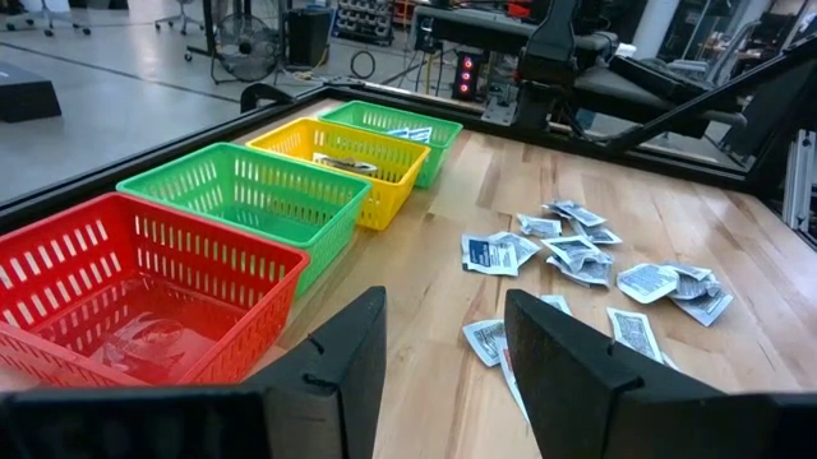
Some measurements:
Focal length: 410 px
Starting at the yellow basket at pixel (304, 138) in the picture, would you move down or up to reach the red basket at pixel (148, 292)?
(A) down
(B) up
A
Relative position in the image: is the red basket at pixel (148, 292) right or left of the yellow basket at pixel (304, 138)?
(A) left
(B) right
A
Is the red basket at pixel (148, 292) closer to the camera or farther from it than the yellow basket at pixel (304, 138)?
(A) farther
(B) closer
B
